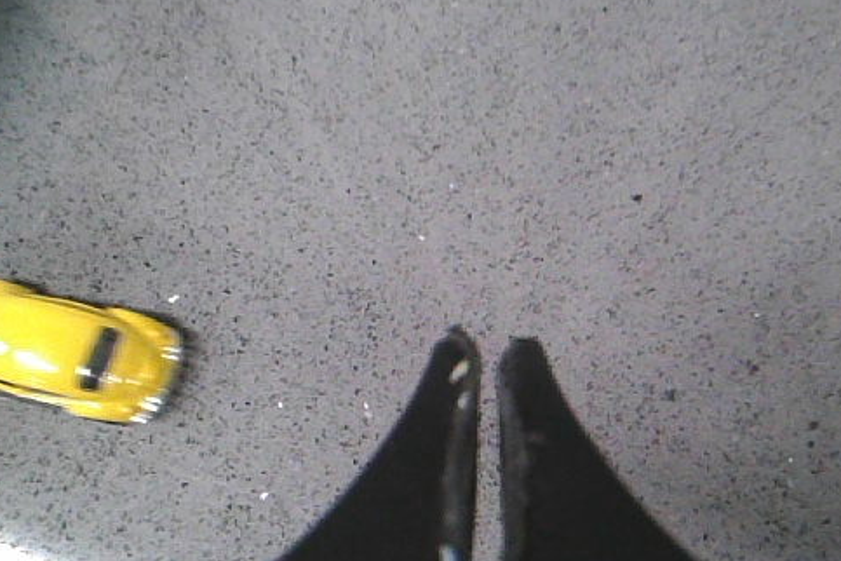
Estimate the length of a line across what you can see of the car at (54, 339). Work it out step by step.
True size ≈ 4.3 cm
Edge pixels: (40, 401), (64, 299)
Apparent size = √((64 − 40)² + (401 − 299)²) = 105 px
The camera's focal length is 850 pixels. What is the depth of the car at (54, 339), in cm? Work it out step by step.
Distance from the camera = focal length × true size ÷ apparent size = 850 × 4.3 ÷ 105 = 34.8 cm
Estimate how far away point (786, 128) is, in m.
0.42
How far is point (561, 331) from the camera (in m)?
0.38
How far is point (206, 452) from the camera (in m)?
0.37
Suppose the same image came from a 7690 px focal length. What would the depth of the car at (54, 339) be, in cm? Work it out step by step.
Distance from the camera = focal length × true size ÷ apparent size = 7690 × 4.3 ÷ 105 = 314.9 cm
